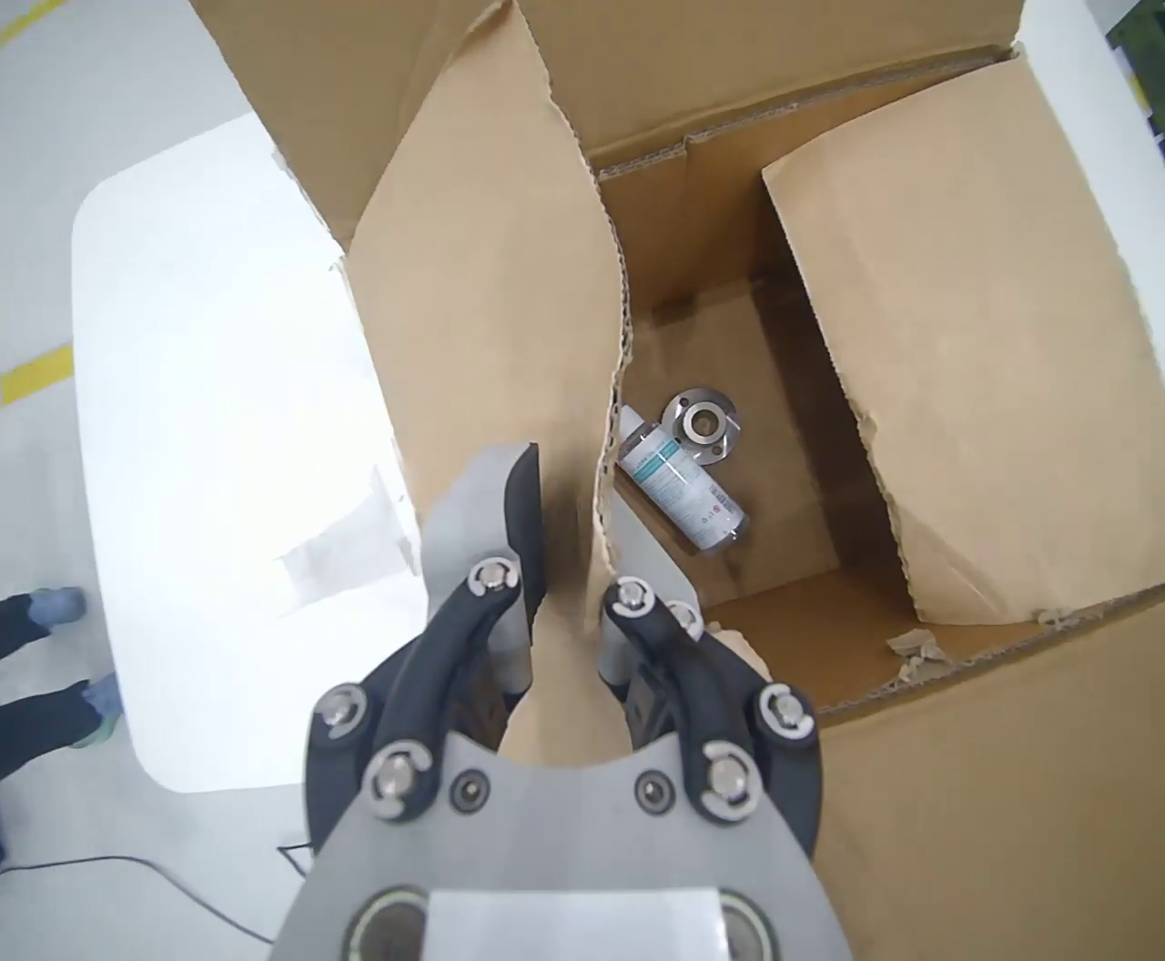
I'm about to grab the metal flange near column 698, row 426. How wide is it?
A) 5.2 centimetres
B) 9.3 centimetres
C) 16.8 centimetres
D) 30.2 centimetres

A)

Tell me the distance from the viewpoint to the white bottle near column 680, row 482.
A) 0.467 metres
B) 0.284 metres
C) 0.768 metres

B)

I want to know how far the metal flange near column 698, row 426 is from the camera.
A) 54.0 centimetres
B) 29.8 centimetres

B)

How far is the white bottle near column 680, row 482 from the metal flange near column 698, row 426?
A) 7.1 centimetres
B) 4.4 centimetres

B)

